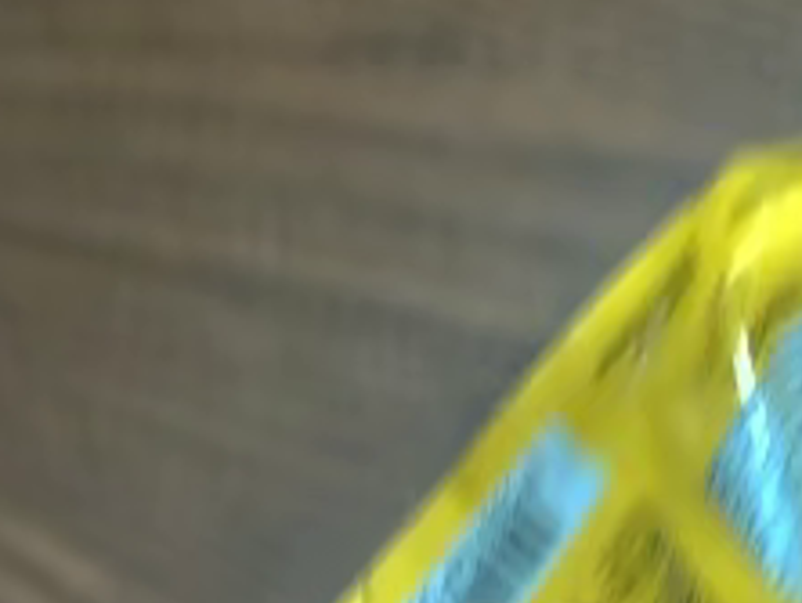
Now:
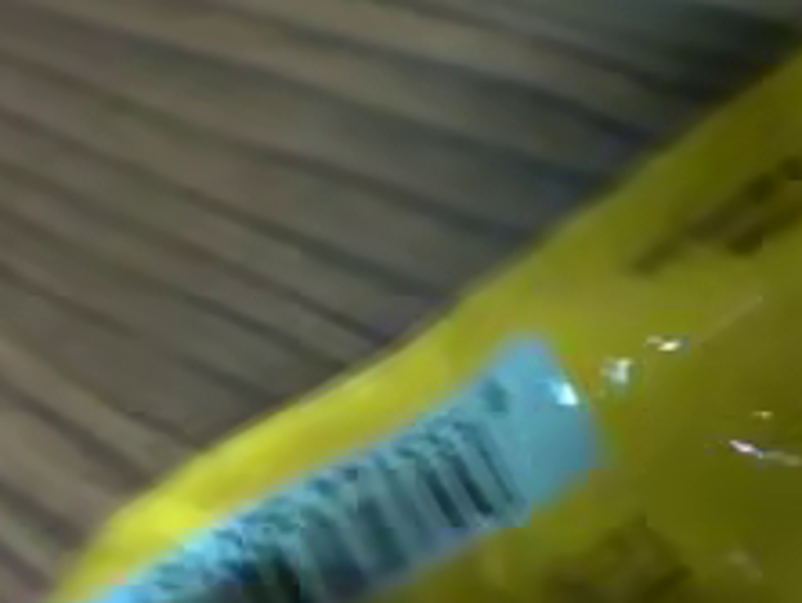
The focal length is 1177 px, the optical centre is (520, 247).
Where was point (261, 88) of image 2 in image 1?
[23, 311]
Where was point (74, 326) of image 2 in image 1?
out of view
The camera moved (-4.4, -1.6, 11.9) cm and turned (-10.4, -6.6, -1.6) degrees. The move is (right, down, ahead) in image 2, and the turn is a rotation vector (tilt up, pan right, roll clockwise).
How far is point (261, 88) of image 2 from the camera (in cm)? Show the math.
Match in image 1: (23, 311)
Lens distortion: small
Without the rotation = (23, 311) rotated by (10.4, 6.6, 1.6) degrees = (175, 86)
Parallax in x = 175 − 261 = -86 px
Pixels from centre = 175 − 520 = -345 px
Depth = (focal length × move right − pixels from centre × move ahead) ÷ parallax = (1177 × (-4.4) − (-345) × 11.9) ÷ (-86) = (-5178.8 − (-4105.5)) ÷ (-86) = -1073.3 ÷ (-86) = 12.5 cm
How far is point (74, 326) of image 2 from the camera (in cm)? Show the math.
Match in image 1: out of view, so can't triangulate
Depth ≈ 12.4 cm
